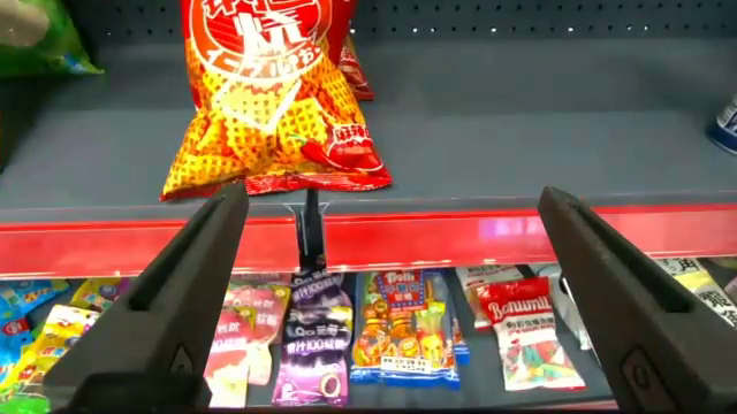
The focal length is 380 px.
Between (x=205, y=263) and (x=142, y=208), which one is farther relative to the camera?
(x=142, y=208)

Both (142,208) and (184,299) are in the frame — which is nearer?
(184,299)

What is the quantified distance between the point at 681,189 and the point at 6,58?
0.57m

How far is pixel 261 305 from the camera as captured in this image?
0.57m

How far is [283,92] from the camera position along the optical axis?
0.746 feet

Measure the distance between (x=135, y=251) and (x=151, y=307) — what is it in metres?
0.21

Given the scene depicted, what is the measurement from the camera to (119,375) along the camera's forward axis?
0.06 meters

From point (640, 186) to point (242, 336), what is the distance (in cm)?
51.0

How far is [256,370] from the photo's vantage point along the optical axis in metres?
0.53

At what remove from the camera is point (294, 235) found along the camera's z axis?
0.799ft

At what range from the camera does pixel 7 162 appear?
289mm

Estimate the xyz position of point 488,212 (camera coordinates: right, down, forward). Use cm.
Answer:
(8.1, -0.1, 25.2)

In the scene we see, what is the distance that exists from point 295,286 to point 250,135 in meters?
0.41

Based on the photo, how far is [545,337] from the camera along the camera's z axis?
0.56 m

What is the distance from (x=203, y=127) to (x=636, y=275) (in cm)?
22.5

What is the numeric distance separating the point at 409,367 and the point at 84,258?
16.54 inches

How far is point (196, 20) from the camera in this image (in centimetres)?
23.3

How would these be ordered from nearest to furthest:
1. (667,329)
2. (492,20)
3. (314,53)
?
1. (667,329)
2. (314,53)
3. (492,20)

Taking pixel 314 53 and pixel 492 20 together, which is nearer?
pixel 314 53

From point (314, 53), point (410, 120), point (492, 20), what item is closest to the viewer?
point (314, 53)

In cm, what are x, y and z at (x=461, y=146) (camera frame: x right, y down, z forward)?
(7.5, -5.4, 30.5)

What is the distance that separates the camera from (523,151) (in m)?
0.30

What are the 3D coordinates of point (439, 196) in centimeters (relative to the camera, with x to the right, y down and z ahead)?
(4.9, -1.2, 26.1)
